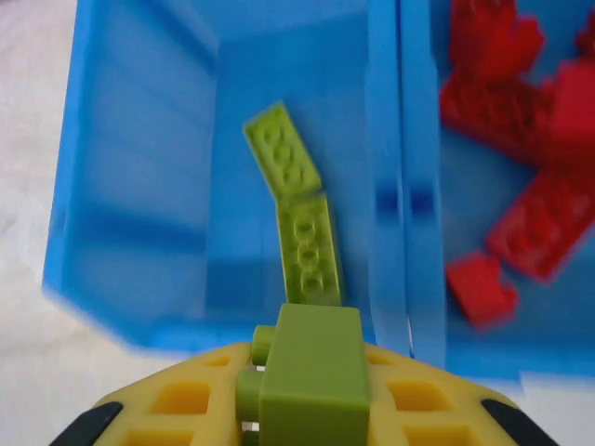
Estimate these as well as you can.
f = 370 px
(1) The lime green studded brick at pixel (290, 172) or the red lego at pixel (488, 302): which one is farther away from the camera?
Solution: The lime green studded brick is further away.
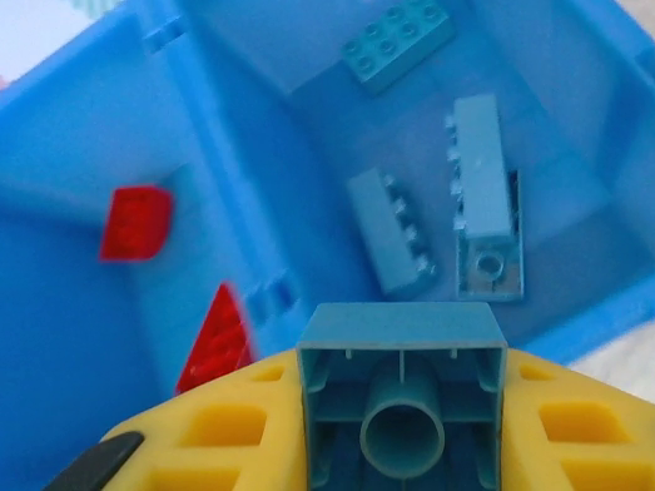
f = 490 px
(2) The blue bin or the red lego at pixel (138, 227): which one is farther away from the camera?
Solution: The red lego is further away.
